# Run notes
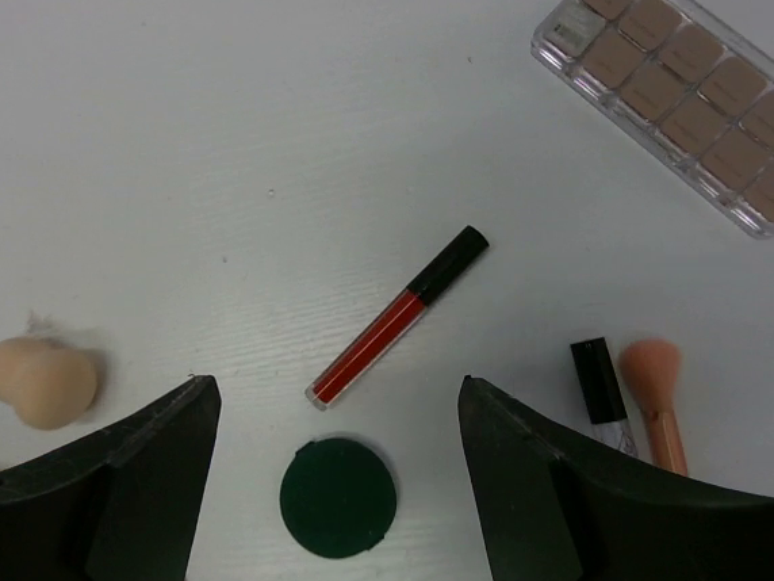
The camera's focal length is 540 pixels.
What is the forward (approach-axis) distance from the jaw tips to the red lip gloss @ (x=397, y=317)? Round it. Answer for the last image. Close to 3 inches.
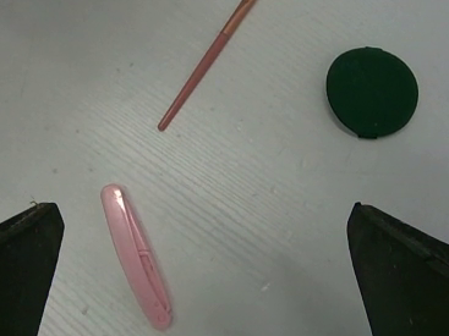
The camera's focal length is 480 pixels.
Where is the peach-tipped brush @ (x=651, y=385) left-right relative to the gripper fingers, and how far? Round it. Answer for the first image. That's 5 inches to the right.
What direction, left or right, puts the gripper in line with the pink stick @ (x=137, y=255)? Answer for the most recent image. Hmm, left.
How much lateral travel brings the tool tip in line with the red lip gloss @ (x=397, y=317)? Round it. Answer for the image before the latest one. About 1 inch to the right, I think.
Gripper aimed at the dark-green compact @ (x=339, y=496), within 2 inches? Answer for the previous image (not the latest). No
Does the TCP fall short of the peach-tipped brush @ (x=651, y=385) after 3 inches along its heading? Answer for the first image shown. No
